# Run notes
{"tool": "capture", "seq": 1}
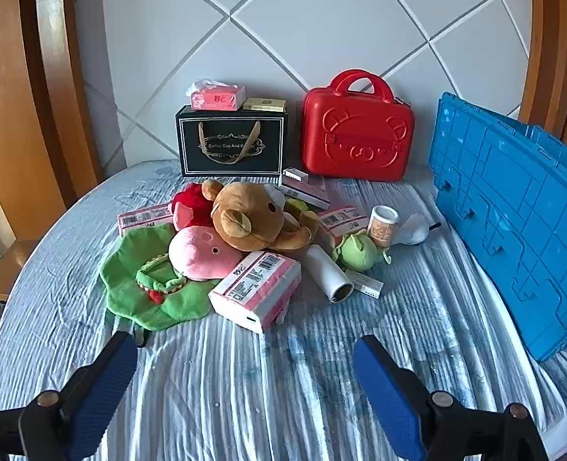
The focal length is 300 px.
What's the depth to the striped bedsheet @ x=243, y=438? ~29.5 centimeters.
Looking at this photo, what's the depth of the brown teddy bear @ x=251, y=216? ~42.7 centimeters.
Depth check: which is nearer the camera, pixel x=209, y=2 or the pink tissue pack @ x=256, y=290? The pink tissue pack @ x=256, y=290.
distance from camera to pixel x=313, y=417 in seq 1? ~32.5 centimeters.
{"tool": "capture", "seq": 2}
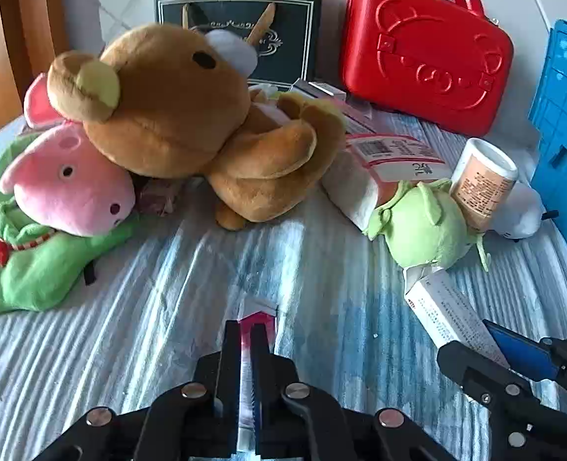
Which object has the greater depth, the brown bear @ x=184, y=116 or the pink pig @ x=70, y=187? The pink pig.
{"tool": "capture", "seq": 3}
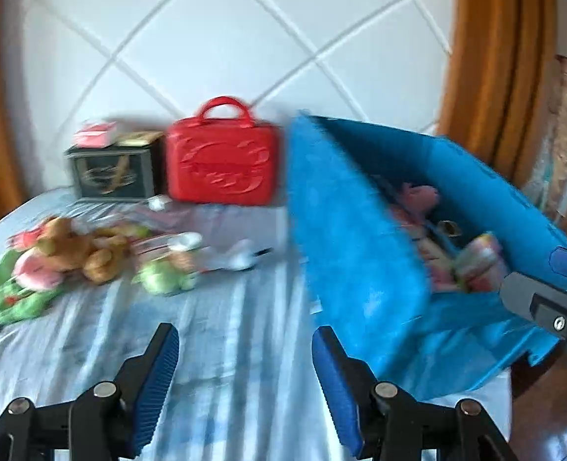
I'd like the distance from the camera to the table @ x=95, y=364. ~39.2 centimeters.
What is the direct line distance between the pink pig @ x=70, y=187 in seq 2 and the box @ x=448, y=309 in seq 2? ~24.1 centimeters.
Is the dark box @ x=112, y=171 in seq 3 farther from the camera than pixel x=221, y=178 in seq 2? Yes.
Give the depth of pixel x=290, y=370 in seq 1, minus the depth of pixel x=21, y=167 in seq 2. 22.4 centimeters.
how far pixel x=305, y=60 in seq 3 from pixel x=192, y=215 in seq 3 ~56.2 centimeters.
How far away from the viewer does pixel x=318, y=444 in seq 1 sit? ~29.6 centimeters.
